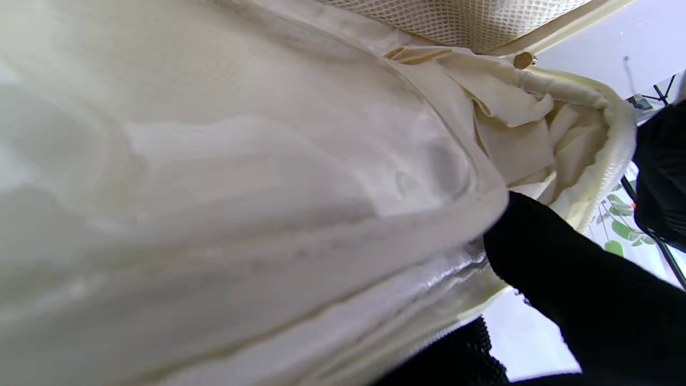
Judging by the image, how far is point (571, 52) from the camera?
0.383m
